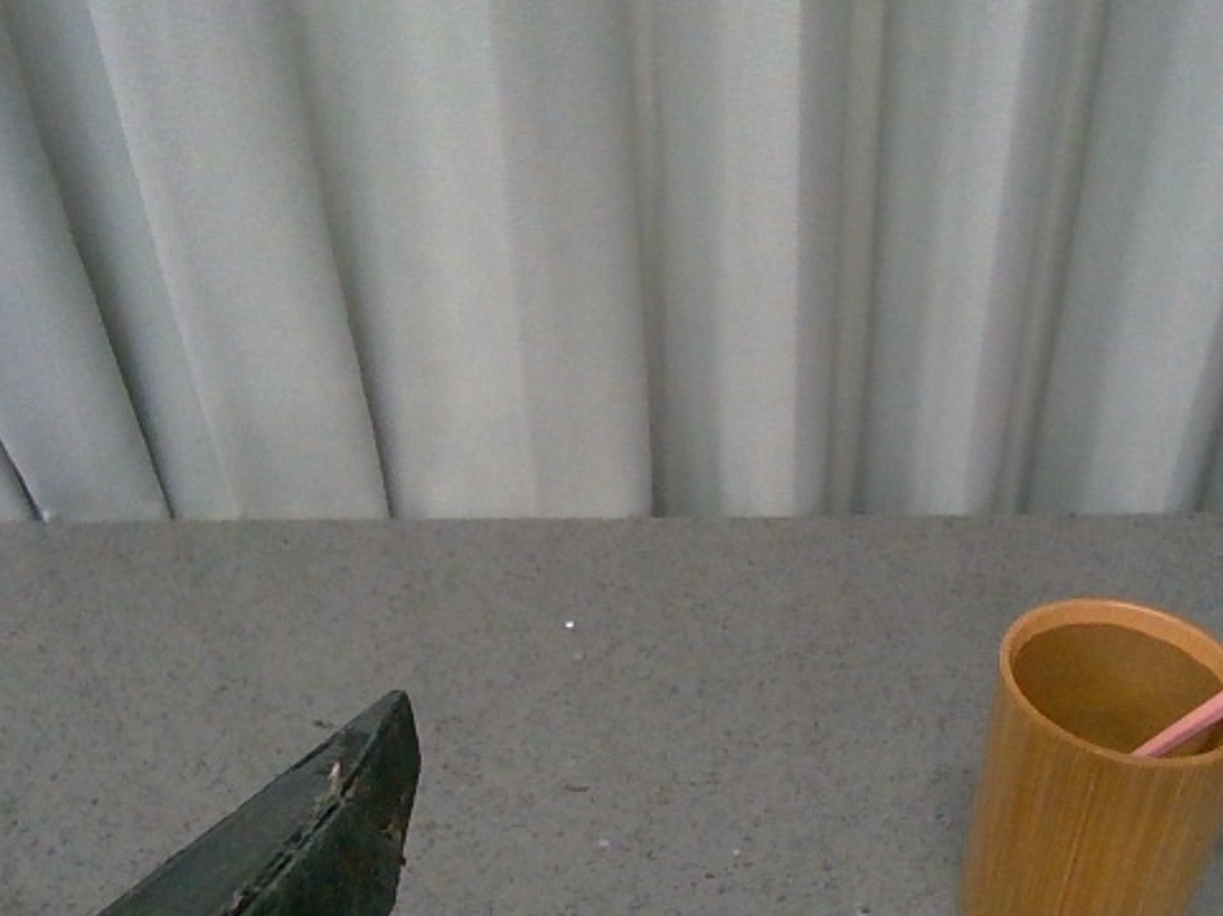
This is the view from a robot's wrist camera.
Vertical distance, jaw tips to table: 28.0 centimeters
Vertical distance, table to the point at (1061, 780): 10.9 centimeters
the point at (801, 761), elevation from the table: 0.0 centimeters
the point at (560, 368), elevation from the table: 10.6 centimeters
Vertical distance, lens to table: 35.0 centimeters
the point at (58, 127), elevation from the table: 24.1 centimeters
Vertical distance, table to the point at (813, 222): 19.0 centimeters
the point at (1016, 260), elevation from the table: 16.7 centimeters
